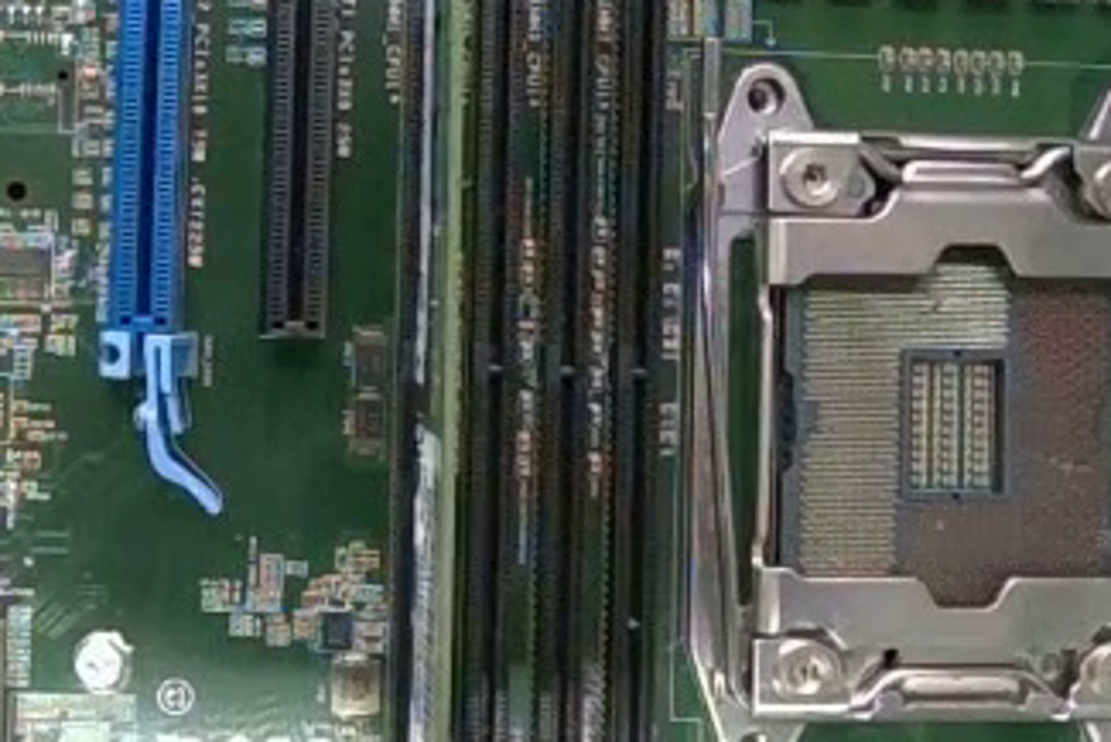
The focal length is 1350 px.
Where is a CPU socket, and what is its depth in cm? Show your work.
Location: (962, 497)
Edges: (969, 138), (969, 716)
Size in the image = 716 - 138 = 578 px
Real size: about 8.3 cm
Distance = focal length * real size / size in the image = 1350 * 8.3 / 578 = 19.4 cm
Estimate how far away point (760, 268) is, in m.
0.192
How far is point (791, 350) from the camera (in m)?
0.193
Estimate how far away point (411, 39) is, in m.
0.195
